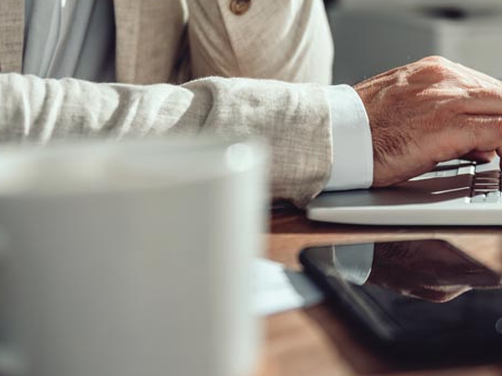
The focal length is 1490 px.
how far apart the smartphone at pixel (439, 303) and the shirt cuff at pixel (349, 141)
Roughly 24.5 centimeters
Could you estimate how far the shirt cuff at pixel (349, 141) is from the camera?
Roughly 97.7 centimeters
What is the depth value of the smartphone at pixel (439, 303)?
Roughly 74.6 centimeters
